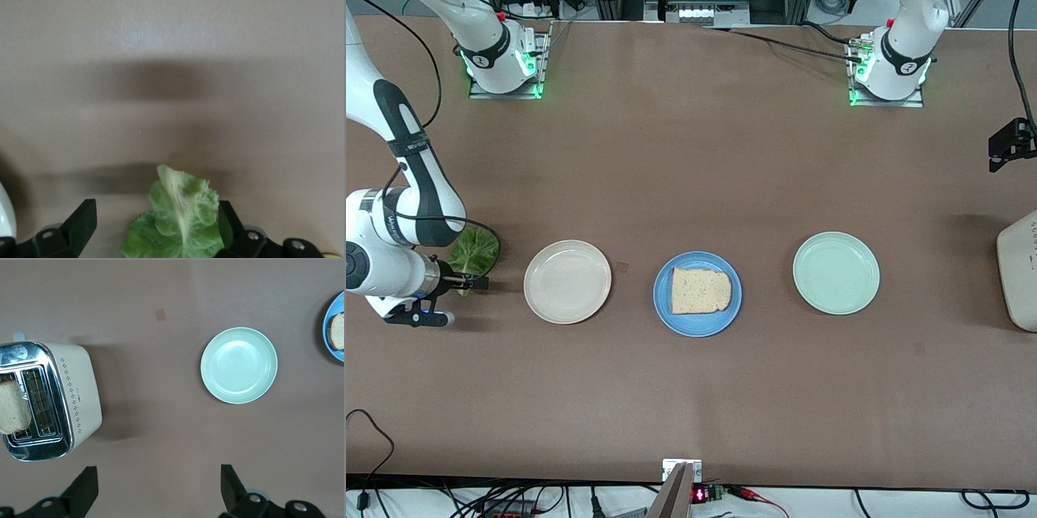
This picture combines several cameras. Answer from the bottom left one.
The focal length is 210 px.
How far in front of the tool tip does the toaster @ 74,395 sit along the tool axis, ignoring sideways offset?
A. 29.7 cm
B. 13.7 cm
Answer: A.
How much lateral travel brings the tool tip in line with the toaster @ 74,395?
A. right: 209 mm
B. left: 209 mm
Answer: B.
